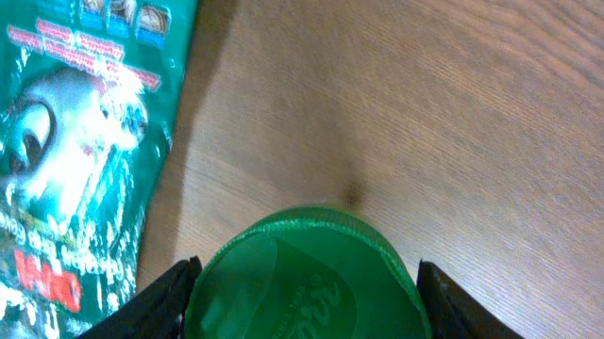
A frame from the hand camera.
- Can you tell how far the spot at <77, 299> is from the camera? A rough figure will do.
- 21 cm
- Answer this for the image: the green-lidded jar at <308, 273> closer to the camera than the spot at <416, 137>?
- Yes
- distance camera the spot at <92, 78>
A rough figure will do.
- 18 cm
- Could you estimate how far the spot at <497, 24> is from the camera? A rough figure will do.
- 16 cm
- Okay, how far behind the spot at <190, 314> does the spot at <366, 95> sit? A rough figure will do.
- 10 cm
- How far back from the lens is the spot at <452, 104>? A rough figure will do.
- 17 cm
